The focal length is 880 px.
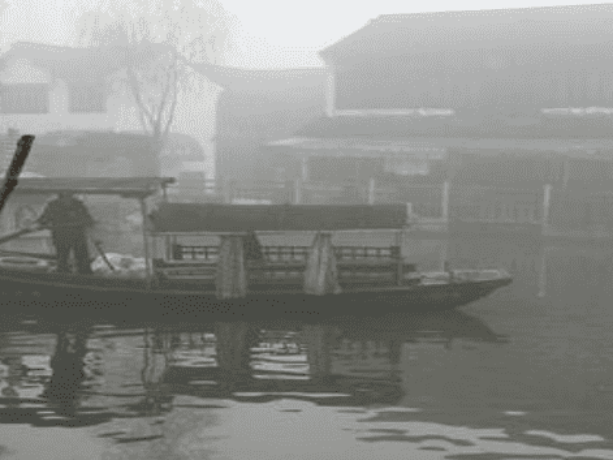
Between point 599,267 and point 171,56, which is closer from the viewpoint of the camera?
point 599,267

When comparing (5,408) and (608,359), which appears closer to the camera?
(5,408)

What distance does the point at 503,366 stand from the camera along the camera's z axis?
1301 cm

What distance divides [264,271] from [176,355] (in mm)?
3227

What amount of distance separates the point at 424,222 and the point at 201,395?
20.2 meters

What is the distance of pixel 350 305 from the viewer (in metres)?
16.3

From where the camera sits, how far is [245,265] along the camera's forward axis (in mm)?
15972

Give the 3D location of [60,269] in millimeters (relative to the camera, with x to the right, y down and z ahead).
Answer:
(-4621, 734, 16465)

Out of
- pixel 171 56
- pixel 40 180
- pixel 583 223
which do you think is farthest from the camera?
pixel 171 56

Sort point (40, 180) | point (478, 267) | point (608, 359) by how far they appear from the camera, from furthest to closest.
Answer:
point (478, 267) → point (40, 180) → point (608, 359)

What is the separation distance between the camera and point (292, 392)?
11.4 m

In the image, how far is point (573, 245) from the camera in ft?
93.1

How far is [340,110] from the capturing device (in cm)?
3754

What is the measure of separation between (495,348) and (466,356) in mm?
828

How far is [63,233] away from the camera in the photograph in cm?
1631

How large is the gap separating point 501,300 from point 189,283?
6937 millimetres

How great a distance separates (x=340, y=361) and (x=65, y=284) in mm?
5718

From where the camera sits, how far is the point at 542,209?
29.7m

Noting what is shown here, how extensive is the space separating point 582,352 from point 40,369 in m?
8.26

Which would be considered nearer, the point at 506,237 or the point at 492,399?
the point at 492,399

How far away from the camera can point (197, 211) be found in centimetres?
1594

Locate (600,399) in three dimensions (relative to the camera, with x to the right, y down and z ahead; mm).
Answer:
(3720, 2141, 11316)

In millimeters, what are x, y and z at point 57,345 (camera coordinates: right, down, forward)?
(-3916, 1825, 13806)
